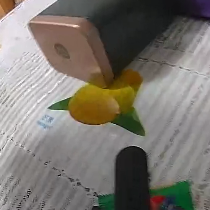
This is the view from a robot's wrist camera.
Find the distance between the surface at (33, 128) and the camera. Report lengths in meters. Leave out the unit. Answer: 0.192
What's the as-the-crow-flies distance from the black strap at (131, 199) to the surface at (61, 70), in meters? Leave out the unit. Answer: 0.146
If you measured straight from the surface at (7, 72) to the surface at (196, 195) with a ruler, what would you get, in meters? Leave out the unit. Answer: 0.245
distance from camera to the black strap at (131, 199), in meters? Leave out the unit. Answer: 0.119
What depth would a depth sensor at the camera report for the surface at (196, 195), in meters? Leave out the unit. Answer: 0.118
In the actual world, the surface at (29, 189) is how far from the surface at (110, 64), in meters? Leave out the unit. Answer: 0.110
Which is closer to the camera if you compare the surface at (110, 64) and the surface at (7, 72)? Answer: surface at (110, 64)
